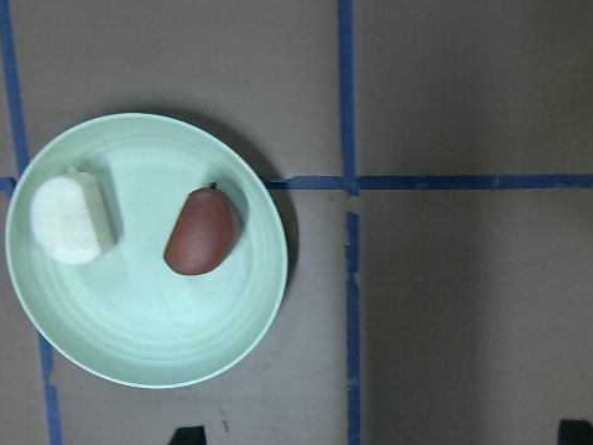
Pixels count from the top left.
How far into the scene is point (x=289, y=212), counting from the camera?
Answer: 17.3 in
From this vantage point, how far off is point (x=306, y=360)?
Answer: 18.3 in
How much distance separates the camera from point (x=82, y=383)?
Answer: 19.1 in
Taking depth into account, what's the distance between the reddish-brown bun at pixel (x=202, y=233) and the white bun at pixel (x=73, y=217)?
Answer: 3.7 in
Could you estimate how far the reddish-brown bun at pixel (x=202, y=233) is from the camera?
Answer: 15.8 in
Point (x=568, y=317) — depth?
Answer: 17.1 in
